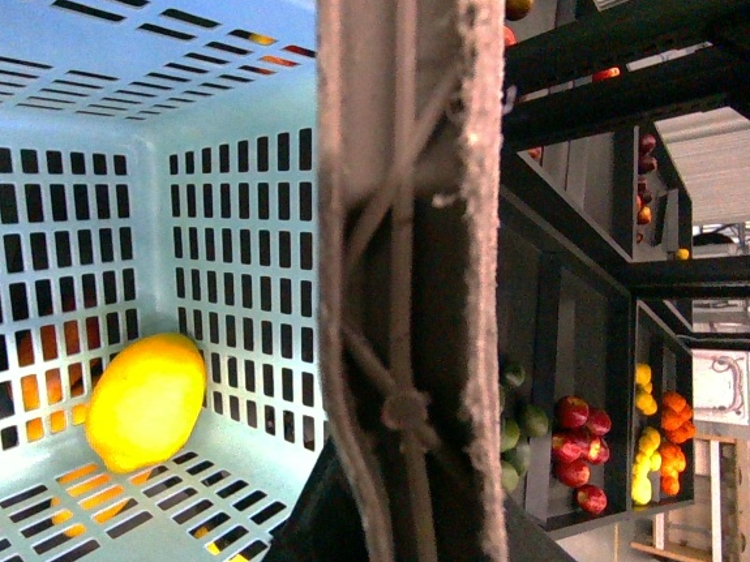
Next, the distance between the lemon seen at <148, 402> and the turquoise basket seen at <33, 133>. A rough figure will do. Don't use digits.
one hundred fifty-nine millimetres

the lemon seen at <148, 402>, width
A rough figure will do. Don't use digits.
sixty-two millimetres

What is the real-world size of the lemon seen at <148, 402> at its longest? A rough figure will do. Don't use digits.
eighty-eight millimetres

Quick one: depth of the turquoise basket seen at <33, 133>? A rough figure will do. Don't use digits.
two hundred seventy-eight millimetres

